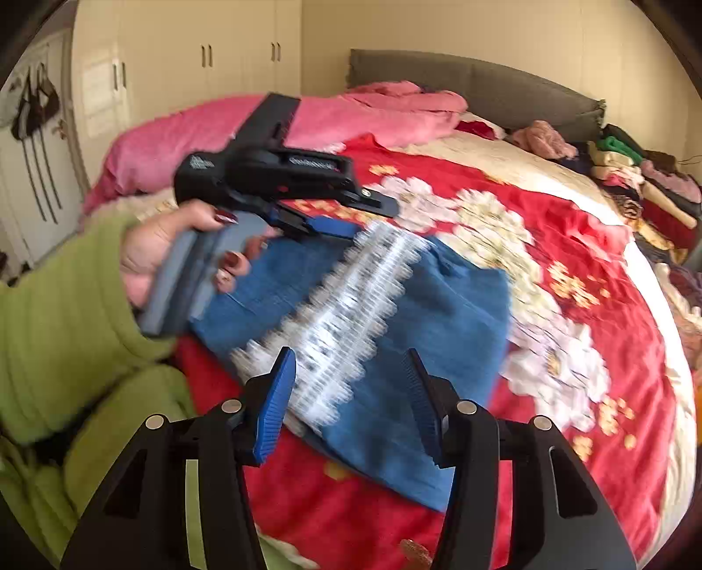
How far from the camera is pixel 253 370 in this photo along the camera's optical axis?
0.168 meters

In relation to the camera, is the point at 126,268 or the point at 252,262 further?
the point at 252,262

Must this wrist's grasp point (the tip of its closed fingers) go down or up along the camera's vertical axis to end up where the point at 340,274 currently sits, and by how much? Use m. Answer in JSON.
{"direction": "up", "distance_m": 0.049}

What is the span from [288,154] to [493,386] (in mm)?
229

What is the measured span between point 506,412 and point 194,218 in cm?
26.9

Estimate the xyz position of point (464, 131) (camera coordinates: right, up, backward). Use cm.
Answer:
(73.1, 98.9, -137.4)

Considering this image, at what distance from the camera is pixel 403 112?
883 millimetres

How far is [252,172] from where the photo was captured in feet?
0.509

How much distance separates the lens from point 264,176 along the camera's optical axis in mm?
160

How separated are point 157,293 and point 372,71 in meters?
2.479

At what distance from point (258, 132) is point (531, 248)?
38.8cm

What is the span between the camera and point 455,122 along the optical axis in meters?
1.224

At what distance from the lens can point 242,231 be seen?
18.7 centimetres

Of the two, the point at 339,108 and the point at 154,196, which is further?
the point at 339,108

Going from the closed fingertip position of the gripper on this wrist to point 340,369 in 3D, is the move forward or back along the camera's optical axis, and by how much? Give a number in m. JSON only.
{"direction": "forward", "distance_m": 0.054}

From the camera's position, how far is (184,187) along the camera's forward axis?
0.498 feet

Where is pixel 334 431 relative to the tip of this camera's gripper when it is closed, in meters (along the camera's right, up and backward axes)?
(-0.010, -0.055, -0.025)

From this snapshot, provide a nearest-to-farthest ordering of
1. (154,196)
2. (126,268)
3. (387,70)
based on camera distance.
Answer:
(126,268), (154,196), (387,70)

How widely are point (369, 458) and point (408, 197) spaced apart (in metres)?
0.377

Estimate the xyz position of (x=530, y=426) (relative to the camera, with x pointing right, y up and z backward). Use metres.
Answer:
(0.057, -0.044, -0.062)

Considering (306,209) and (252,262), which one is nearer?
(252,262)

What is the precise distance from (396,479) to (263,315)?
0.166 m

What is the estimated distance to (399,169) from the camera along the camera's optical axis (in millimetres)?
463

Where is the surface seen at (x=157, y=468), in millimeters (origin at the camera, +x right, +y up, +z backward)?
(-51, -48, -46)

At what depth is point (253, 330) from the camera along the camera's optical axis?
0.213m

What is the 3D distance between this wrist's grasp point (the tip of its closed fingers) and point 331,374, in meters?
0.057

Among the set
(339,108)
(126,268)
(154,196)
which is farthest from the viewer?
(339,108)
